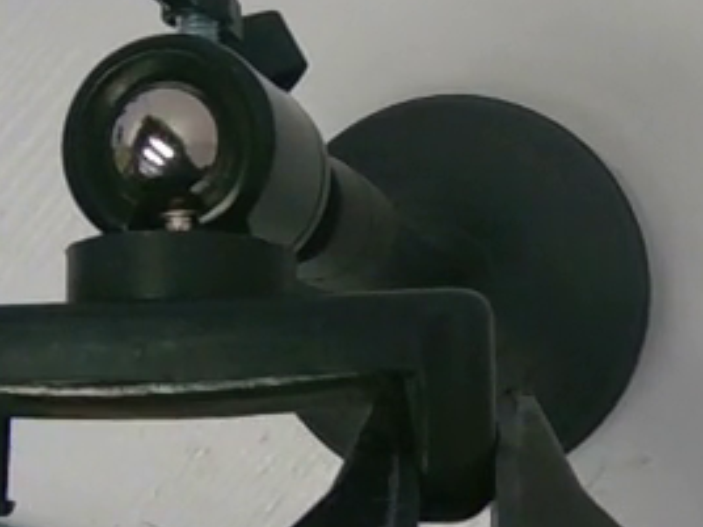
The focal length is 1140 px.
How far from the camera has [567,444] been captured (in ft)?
1.056

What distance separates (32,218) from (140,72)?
24.2 centimetres

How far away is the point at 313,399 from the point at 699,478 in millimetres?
222

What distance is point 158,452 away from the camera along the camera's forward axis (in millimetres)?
362

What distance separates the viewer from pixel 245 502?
35.4cm

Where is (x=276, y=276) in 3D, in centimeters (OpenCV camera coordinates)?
(-0.9, 0.2, 14.6)

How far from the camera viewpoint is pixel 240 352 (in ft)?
0.439

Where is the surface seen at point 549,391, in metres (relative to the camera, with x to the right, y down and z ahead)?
(0.057, 0.037, 0.319)

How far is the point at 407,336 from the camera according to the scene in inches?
5.38

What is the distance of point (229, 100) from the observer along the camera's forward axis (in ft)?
0.497

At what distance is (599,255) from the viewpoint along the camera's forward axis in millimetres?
318

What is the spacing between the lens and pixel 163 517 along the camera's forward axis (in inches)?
14.12

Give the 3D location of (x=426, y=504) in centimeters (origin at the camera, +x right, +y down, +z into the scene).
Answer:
(0.7, 2.3, 10.7)

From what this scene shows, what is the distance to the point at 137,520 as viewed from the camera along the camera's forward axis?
36.0 centimetres
